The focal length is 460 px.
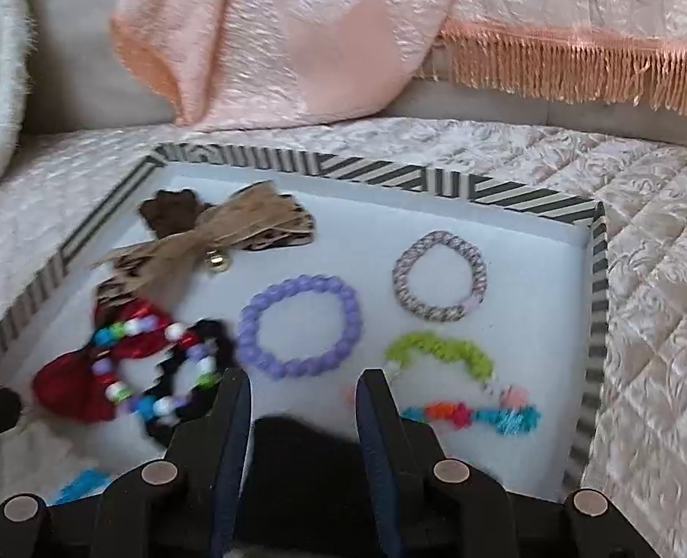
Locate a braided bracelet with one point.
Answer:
(442,274)

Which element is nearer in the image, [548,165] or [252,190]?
[252,190]

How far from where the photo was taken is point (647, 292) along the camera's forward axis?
0.231m

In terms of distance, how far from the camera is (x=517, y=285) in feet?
0.815

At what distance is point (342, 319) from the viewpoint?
25.2 cm

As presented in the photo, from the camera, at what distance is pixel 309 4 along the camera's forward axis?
323 millimetres

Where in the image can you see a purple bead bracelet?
[299, 327]

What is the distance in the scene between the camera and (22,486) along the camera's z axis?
20.4 centimetres

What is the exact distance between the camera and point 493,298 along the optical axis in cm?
24.5

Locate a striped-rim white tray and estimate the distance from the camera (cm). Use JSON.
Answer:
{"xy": [597, 304], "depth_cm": 20.3}

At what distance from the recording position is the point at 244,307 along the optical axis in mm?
267

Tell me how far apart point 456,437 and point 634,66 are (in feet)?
0.938

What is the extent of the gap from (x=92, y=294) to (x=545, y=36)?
1.227 feet

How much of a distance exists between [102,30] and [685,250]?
0.597 meters

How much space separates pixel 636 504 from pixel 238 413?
18.4 cm

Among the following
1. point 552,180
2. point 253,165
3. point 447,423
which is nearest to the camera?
point 447,423

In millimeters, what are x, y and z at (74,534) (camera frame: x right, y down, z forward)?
(-46, 46, 63)

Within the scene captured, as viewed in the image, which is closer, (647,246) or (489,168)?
(647,246)

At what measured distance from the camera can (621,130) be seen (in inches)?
13.03

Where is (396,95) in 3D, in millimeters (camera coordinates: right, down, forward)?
(46, -150, 361)
